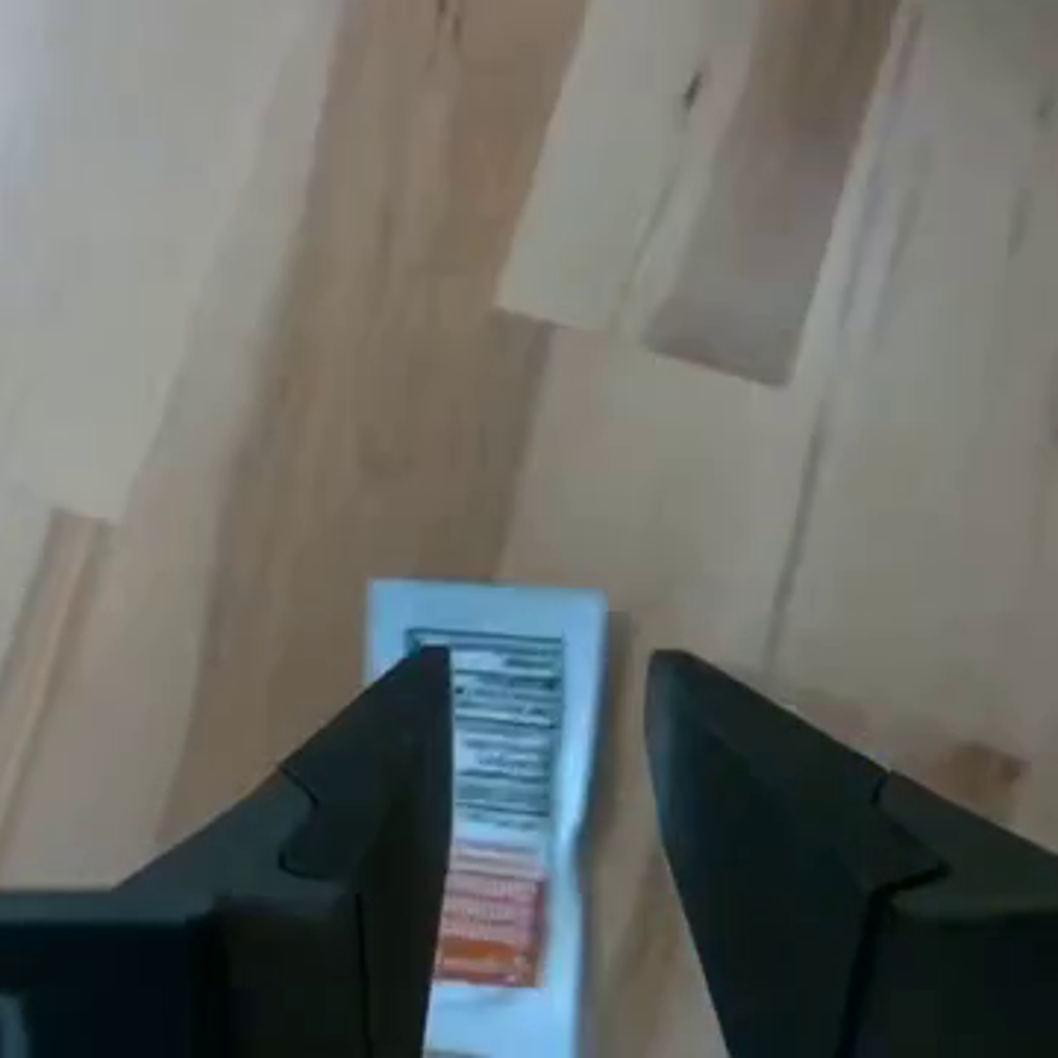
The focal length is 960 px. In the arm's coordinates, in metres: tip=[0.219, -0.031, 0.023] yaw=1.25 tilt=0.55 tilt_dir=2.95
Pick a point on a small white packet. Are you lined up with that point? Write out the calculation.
Small white packet: pixel (521, 633)
Where the gripper would land: (559, 707)
Gap right in the picture ≈ -0.005 m
Gap up in the picture ≈ 0.010 m
Picture right, in the arm's axes = (cos(yaw), sin(yaw)) = (cos(1.25), sin(1.25)) = (0.315, 0.949)
Picture up, in the arm's axes = (-sin(yaw), cos(yaw)) = (-0.949, 0.315)
Move = gap right * picture right + gap up * picture up = -0.005 * (0.315, 0.949) + 0.010 * (-0.949, 0.315) = (-0.011, -0.002) m
Target = tip + move = (0.219, -0.031) + (-0.011, -0.002) = (0.208, -0.033) m
Distance to move = sqrt((-0.011)^2 + (-0.002)^2) = 0.011 m
Lined up (within 0.02 m)? 0.011 < 0.02, so yes
